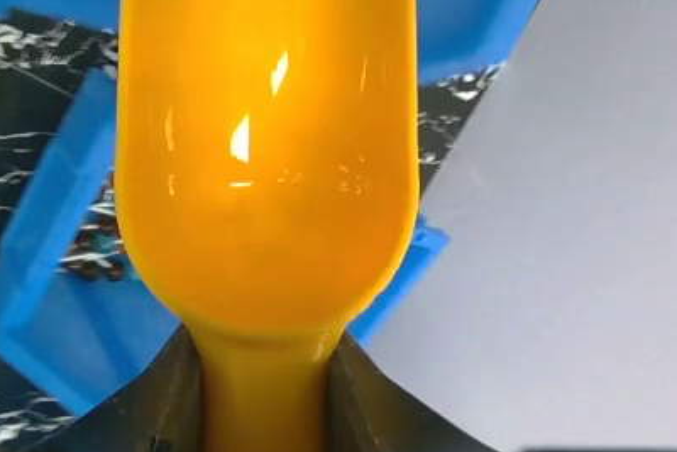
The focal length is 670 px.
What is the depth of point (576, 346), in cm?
51.4
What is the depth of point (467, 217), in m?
0.583
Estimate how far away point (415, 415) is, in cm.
8.7
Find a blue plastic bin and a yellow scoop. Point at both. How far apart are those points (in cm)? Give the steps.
Blue plastic bin: pixel (78, 336), depth ≈ 37.4 cm
Yellow scoop: pixel (266, 176), depth ≈ 10.9 cm
Gap across the image ≈ 12.7 cm
Depth gap = 37.4 - 10.9 = 26.5 cm
Total distance = sqrt(gap across the image^2 + depth gap^2) = sqrt(12.7^2 + 26.5^2) = 29.4 cm
